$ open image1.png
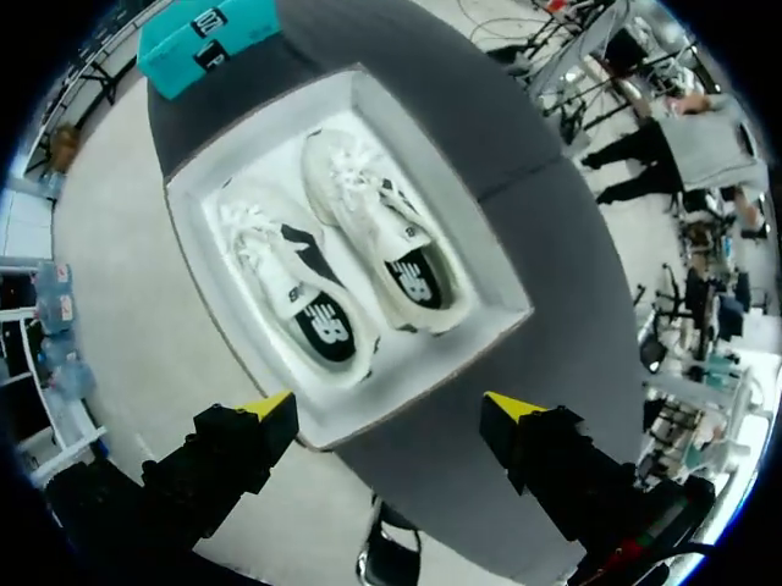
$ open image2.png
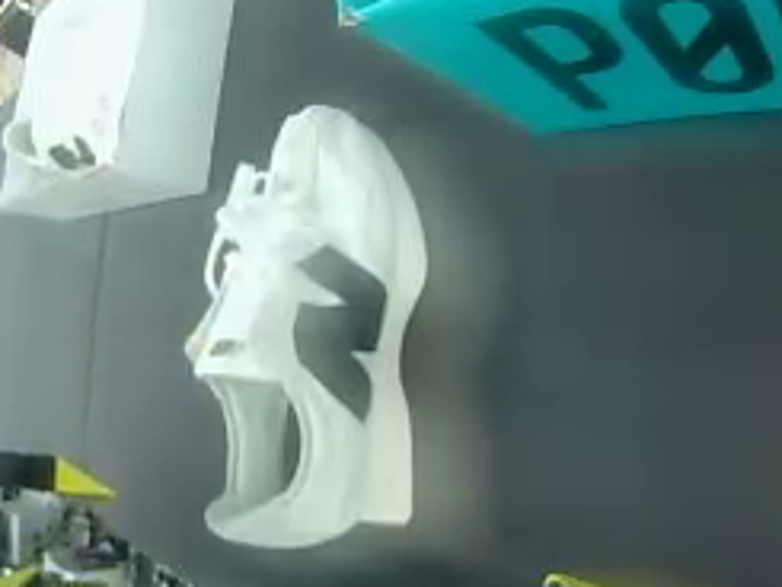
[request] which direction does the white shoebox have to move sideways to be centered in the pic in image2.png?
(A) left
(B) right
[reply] (B)
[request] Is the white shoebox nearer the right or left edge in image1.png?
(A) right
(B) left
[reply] (B)
